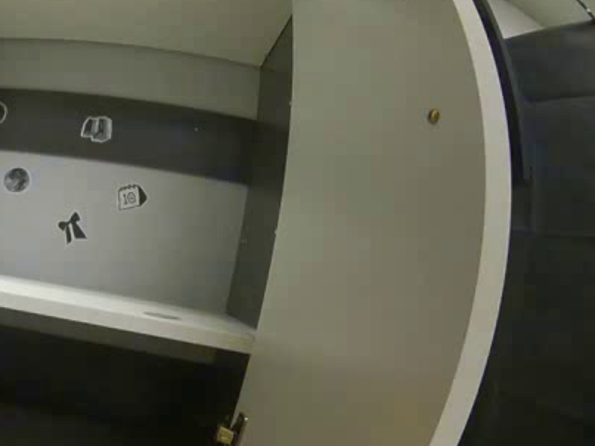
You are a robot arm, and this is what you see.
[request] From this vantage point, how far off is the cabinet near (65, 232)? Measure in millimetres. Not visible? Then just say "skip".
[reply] The depth is 581 mm.
